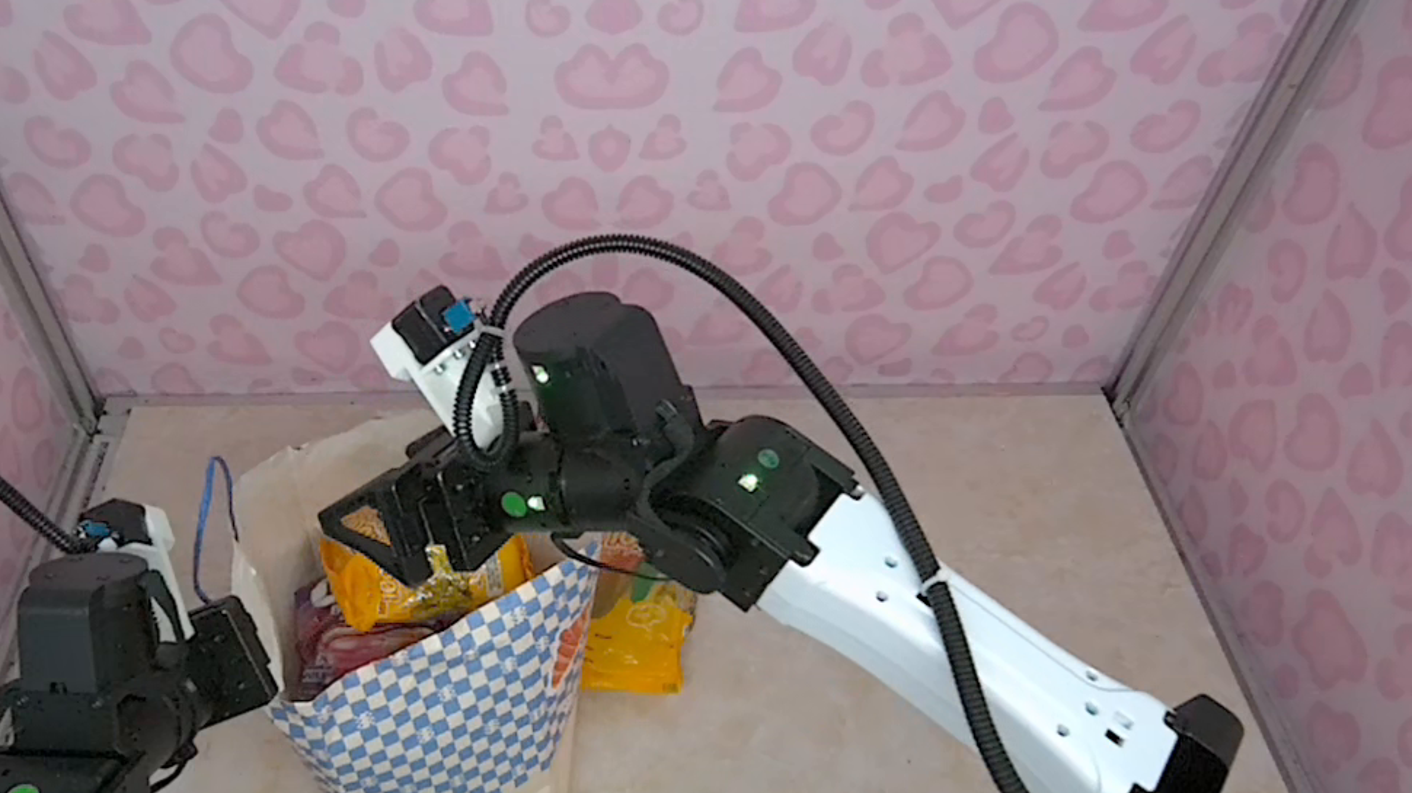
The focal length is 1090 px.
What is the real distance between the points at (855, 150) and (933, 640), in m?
0.692
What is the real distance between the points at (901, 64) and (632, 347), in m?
0.629
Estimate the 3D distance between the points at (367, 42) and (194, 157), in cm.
21.0
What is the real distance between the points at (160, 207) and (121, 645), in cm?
65.7
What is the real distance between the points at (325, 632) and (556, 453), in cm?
38.0
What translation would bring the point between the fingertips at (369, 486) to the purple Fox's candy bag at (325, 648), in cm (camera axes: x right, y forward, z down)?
-6.7, 19.2, 12.8
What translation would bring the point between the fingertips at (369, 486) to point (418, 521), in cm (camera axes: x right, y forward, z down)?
4.1, -8.4, 1.9
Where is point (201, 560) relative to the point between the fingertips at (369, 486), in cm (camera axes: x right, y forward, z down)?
-10.6, 0.8, 4.7
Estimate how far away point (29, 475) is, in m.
1.162
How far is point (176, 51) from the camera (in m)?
0.950
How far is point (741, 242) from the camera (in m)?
1.114
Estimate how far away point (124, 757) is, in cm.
52.8
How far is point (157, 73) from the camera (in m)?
0.971
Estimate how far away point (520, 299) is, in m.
0.586
